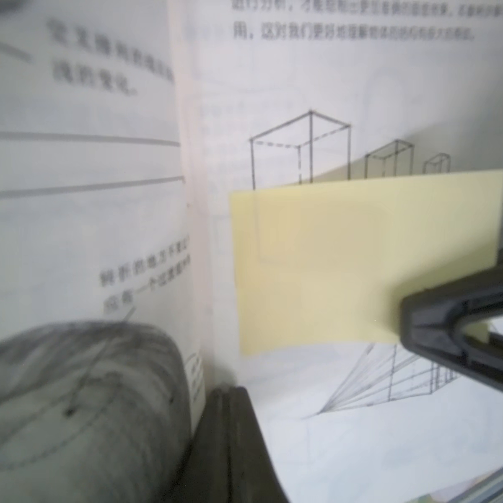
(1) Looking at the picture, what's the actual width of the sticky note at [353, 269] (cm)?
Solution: roughly 5.6 centimeters
